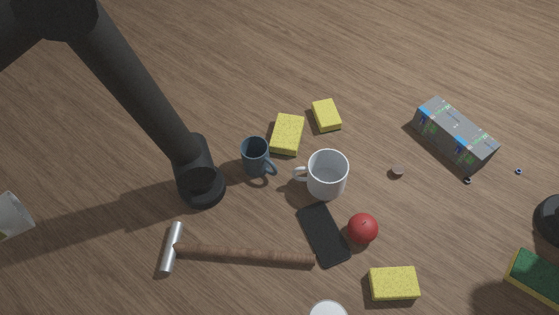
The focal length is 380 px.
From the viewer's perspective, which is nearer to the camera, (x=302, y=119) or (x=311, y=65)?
(x=302, y=119)

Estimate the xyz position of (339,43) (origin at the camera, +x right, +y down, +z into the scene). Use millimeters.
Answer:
(186, -352, 1183)

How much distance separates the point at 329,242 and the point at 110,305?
471 millimetres

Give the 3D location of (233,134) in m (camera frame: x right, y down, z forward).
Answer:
(-0.121, -0.060, 1.007)

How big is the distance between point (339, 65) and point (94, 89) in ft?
2.355

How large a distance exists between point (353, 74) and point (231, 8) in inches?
19.31

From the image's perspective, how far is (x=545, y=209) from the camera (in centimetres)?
83.4

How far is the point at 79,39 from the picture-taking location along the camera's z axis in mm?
473

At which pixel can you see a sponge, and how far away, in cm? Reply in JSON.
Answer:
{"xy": [393, 284], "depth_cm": 76.0}

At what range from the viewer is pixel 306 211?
87.5cm

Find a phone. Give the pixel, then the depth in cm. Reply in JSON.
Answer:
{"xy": [324, 234], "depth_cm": 84.4}

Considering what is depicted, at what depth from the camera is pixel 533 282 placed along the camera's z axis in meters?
0.756

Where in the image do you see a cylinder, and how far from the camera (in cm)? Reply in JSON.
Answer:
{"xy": [397, 170], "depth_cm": 91.2}

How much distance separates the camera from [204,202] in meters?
0.866

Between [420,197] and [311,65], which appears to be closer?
[420,197]

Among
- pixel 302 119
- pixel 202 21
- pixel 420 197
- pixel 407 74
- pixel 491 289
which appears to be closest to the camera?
pixel 491 289

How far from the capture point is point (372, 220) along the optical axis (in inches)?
31.77

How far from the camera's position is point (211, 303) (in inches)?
30.72

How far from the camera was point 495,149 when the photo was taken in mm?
876

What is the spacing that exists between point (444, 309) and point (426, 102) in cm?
48.0
